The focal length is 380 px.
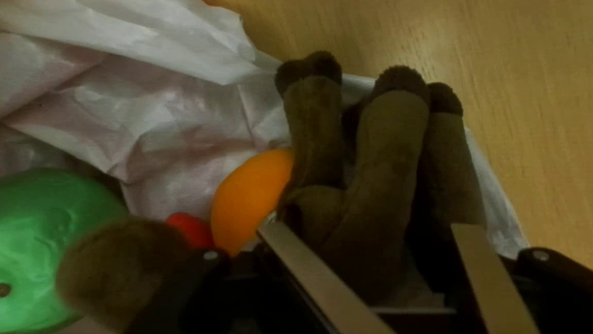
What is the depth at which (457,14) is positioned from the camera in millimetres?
224

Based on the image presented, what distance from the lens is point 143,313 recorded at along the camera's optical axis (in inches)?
3.35

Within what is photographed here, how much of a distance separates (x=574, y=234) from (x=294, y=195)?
0.230m

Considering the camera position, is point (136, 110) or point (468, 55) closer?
point (136, 110)

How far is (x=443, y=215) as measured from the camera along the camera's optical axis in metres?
0.150

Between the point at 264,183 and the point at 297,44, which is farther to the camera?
the point at 297,44

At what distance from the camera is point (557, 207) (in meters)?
0.261

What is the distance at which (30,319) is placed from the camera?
5.96 inches

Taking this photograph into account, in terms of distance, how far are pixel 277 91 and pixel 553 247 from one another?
0.728 feet

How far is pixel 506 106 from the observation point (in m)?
0.240

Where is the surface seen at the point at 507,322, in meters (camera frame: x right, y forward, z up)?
(0.045, 0.082, -0.033)

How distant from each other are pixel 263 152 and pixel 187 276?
3.78 inches

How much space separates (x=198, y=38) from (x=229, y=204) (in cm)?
7.9

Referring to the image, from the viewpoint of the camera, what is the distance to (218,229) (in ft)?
0.582

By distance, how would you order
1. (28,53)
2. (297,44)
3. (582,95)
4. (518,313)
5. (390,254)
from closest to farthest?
(518,313)
(390,254)
(28,53)
(297,44)
(582,95)

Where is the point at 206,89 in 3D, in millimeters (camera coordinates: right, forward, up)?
(-47, 197, 40)

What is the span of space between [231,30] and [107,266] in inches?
4.59

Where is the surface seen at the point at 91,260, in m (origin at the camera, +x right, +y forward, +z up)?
(-0.072, 0.130, -0.033)

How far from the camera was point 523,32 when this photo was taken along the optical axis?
0.759 ft

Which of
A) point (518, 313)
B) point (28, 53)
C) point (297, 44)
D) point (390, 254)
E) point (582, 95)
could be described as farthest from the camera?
point (582, 95)

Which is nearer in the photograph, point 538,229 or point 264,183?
point 264,183

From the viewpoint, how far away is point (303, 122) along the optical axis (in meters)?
0.167

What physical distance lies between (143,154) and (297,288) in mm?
136
